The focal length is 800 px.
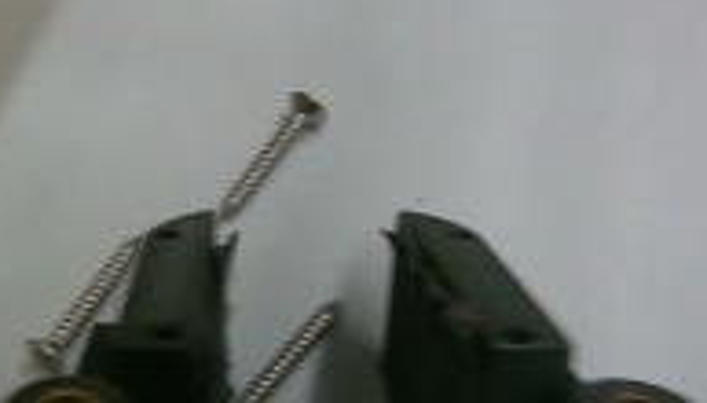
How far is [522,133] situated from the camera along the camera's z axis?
0.14 metres

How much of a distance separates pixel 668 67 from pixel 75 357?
107 millimetres

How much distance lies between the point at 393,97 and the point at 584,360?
5.3 centimetres

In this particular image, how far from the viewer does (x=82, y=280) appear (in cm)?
11.6

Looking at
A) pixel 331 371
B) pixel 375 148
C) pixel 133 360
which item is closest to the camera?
pixel 133 360

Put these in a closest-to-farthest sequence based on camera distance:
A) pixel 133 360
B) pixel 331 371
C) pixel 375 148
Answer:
pixel 133 360 < pixel 331 371 < pixel 375 148

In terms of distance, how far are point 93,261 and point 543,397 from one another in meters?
0.07

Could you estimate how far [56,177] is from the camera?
126 mm

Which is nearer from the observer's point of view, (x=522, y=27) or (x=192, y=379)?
(x=192, y=379)

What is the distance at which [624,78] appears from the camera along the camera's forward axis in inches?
5.59

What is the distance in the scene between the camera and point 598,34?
0.15m

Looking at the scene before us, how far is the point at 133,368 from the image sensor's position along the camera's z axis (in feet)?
0.23

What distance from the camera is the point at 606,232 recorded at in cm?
12.5

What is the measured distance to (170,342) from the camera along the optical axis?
0.237ft

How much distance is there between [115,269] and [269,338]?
0.03 metres

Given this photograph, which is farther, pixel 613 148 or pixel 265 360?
pixel 613 148

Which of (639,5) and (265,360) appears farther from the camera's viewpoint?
(639,5)

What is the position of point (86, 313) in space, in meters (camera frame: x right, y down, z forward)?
(-0.039, 0.016, 0.111)

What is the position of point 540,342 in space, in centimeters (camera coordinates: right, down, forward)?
(1.6, 1.3, 7.3)

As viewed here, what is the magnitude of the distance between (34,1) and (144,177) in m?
0.05

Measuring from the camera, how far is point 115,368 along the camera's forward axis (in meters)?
0.07

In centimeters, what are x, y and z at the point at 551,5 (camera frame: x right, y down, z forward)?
(3.4, -3.4, 15.1)

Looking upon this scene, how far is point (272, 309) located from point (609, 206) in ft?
0.18
